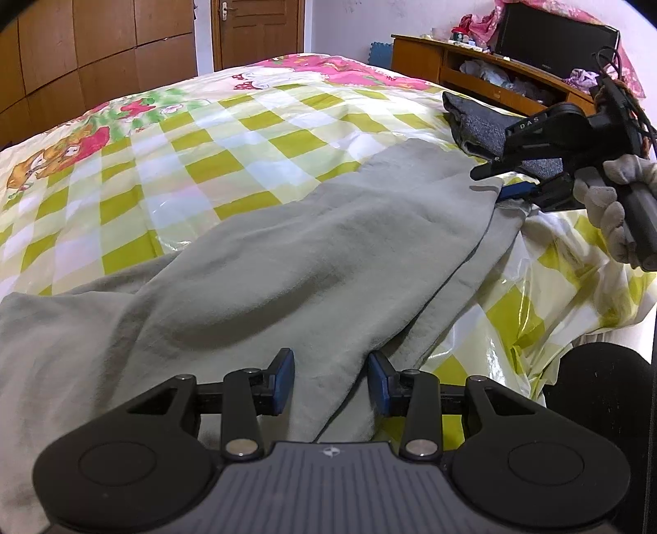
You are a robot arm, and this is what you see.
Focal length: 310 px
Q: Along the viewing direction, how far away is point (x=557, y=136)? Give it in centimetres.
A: roughly 18.1 centimeters
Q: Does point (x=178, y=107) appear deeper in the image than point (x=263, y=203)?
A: yep
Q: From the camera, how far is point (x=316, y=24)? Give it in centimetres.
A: roughly 212.5 centimeters
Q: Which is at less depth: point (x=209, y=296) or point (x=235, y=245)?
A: point (x=209, y=296)
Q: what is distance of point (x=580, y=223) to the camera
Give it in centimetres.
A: roughly 27.8 centimeters
